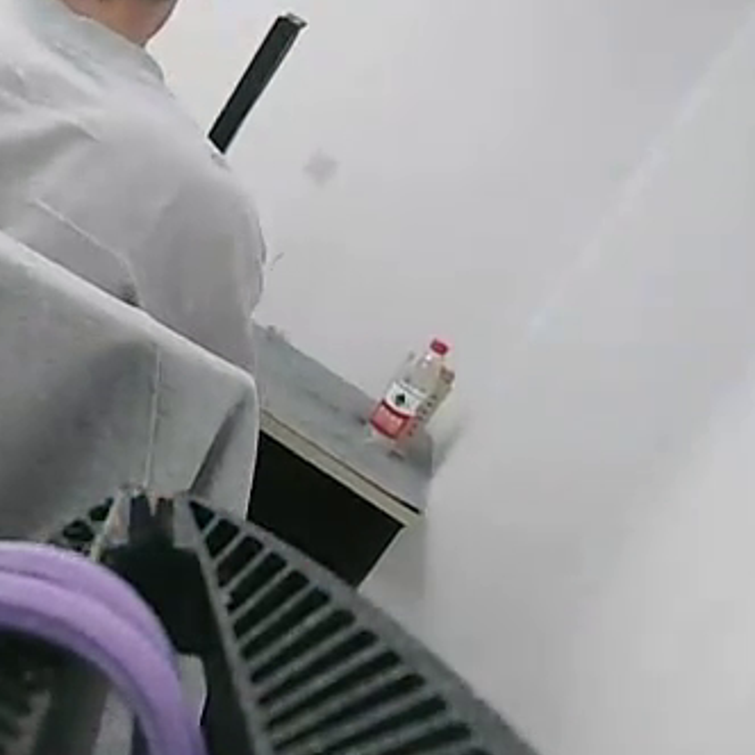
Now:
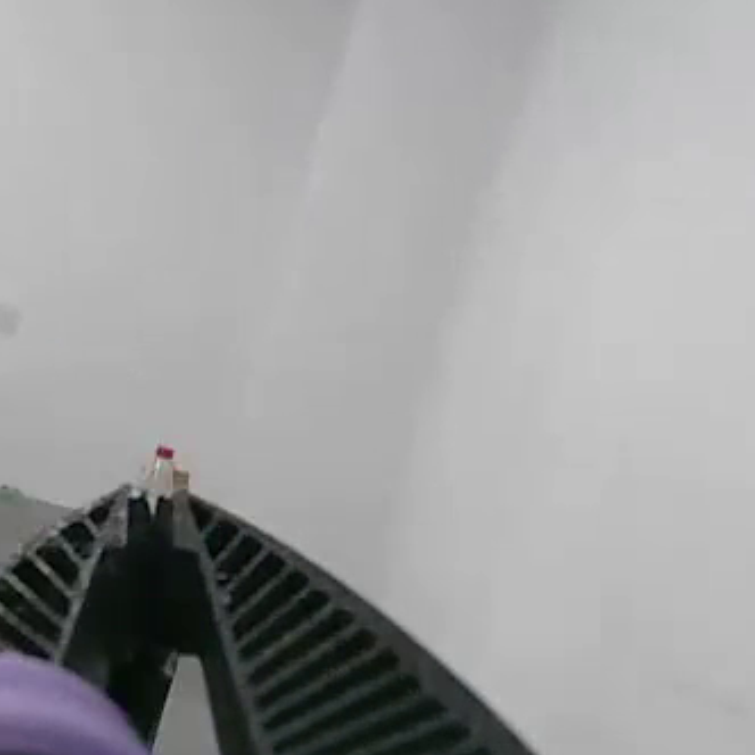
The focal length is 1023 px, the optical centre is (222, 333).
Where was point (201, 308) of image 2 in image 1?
[521, 211]
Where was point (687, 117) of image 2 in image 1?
out of view
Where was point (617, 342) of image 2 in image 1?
out of view
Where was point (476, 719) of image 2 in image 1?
on the gripper
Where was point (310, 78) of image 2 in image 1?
out of view
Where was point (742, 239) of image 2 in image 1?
out of view
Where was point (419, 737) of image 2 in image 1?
on the gripper
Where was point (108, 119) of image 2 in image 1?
out of view
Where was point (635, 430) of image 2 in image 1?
out of view
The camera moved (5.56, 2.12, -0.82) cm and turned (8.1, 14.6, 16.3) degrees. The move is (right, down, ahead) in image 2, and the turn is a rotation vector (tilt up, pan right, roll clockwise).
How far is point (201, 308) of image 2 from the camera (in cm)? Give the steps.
Same point in image 1: (521, 211)
Lens distortion: small
Without the rotation = (521, 211) rotated by (-8.1, -14.6, -16.3) degrees = (230, 318)
Parallax in x = 230 − 201 = 29 px
Pixels from centre = 230 − 222 = 8 px
Depth = (focal length × move right − pixels from centre × move ahead) ÷ parallax = (1023 × 5.56 − 8 × (-0.82)) ÷ 29 = (5687.88 − (-6.56)) ÷ 29 = 5694.44 ÷ 29 = 196.4 cm
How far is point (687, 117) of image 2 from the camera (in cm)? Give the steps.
Same point in image 1: out of view, so can't triangulate
Estimated depth ≈ 108.2 cm
